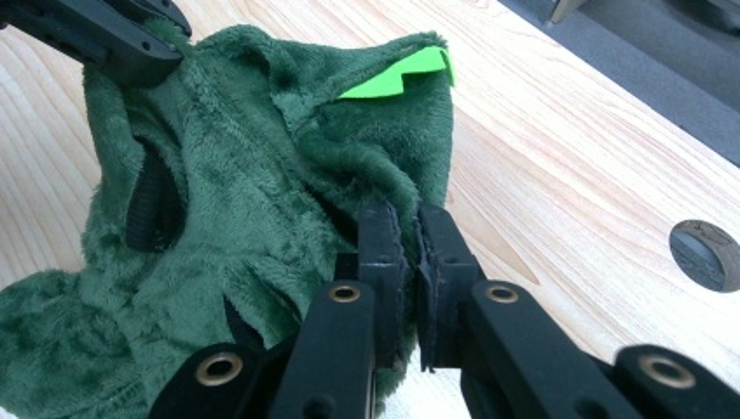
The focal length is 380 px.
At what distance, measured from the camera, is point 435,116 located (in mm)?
115

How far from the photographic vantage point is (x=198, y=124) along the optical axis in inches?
4.81

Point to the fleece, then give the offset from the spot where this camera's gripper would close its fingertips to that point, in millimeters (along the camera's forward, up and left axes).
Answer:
(260, 217), offset (8, 4, 43)

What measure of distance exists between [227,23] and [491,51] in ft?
0.720

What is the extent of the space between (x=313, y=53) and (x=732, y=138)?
134.7 centimetres

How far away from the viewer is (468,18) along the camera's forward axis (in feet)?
1.092

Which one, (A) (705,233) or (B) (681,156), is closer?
(A) (705,233)

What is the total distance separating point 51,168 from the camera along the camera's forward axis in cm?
24.1

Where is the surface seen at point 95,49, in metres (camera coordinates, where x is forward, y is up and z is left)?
(0.120, 0.051, 0.087)

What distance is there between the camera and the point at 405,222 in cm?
10.0

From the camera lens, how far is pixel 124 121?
13.7 centimetres

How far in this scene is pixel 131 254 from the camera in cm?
16.0

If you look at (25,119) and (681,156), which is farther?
(681,156)

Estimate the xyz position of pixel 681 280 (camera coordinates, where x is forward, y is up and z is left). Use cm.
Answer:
(23.5, -4.5, -19.5)

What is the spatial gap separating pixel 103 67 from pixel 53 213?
0.152 m

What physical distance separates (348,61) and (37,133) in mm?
245

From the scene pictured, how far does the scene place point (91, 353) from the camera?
0.564ft

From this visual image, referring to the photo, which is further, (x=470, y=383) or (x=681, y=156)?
(x=681, y=156)
